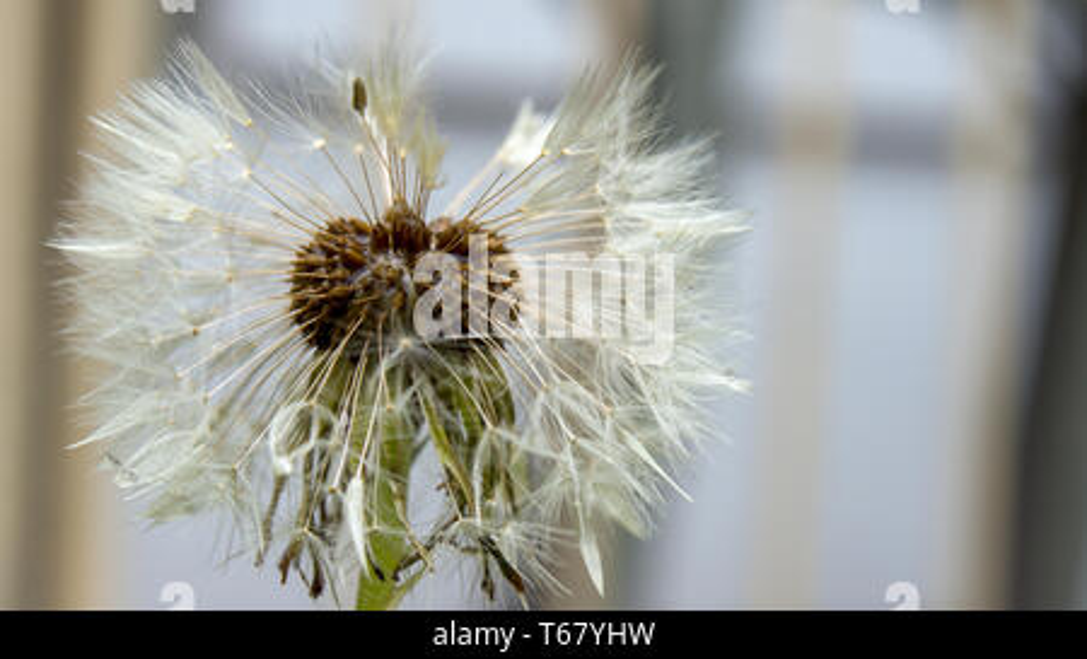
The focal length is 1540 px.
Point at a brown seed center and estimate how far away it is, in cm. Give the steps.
Location: (373, 276)
Edge pixels: (295, 317), (474, 223)
Span in the image = √((474 − 295)² + (317 − 223)²) = 202 px
Physical span ≈ 1.3 cm
Depth = focal length × physical span / span in the image = 1540 × 1.3 / 202 = 9.9 cm
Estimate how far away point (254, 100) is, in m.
0.106
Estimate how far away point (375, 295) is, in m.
0.096
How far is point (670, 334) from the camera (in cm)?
10.2
